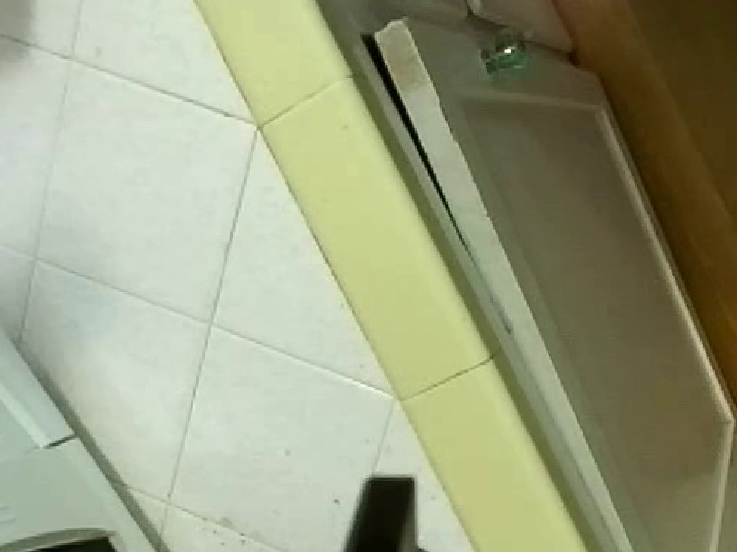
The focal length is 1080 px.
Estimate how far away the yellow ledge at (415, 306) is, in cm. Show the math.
True size: about 5.5 cm
Edges: (365, 332), (457, 285)
Apparent size = sqrt((457 - 365)^2 + (332 - 285)^2) = 103 px
Distance = focal length * true size / apparent size = 1080 * 5.5 / 103 = 57.7 cm
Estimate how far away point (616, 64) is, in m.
1.353
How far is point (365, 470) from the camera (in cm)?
58.4
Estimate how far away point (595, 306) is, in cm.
86.5
